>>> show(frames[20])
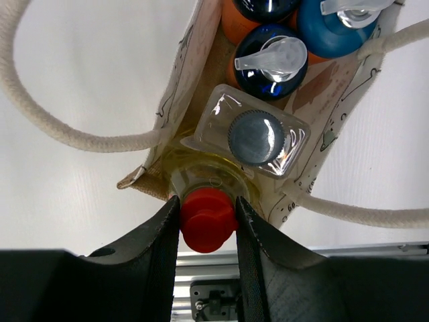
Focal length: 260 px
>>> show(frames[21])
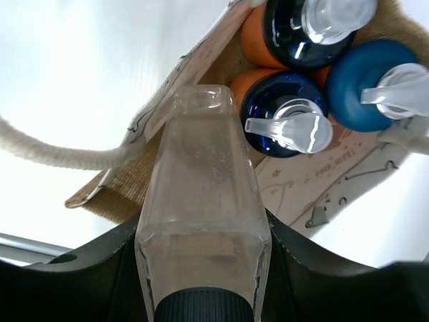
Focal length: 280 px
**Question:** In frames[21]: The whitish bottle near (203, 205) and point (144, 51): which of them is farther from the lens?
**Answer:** Point (144, 51).

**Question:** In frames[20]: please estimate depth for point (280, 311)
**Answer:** Approximately 6.2 centimetres.

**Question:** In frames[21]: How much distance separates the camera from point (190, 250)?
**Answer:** Approximately 8.3 centimetres.

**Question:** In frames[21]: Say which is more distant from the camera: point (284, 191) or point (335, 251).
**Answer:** Point (335, 251).

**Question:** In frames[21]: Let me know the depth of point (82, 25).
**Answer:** Approximately 27.6 centimetres.

